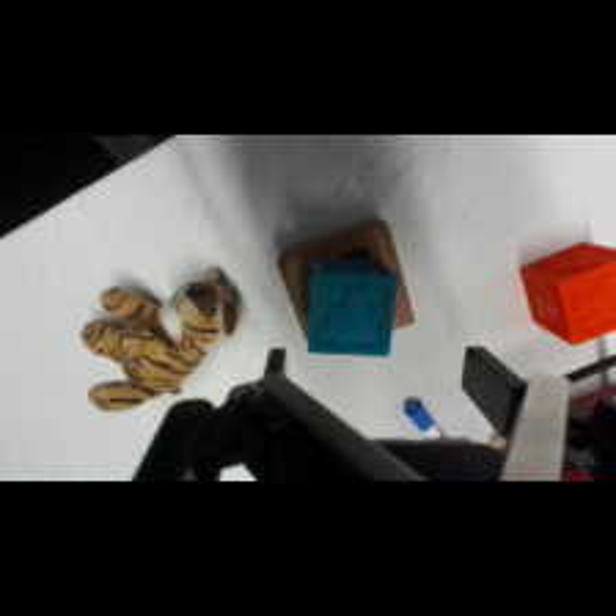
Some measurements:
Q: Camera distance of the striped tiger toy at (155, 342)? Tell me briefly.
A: 0.261m from the camera.
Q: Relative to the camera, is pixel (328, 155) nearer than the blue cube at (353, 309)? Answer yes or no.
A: no
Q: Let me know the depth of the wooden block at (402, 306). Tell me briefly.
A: The depth is 0.266m.
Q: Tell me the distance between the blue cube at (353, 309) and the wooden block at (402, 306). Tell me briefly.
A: Straight line: 0.068m.
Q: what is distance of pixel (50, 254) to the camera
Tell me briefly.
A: 0.292m.
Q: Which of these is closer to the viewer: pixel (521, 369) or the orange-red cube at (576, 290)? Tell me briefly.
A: The orange-red cube at (576, 290), it seems.
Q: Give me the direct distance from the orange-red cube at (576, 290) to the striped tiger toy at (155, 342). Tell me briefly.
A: About 0.322m, straight-line.
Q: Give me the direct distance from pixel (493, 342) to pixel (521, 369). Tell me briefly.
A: roughly 0.042m
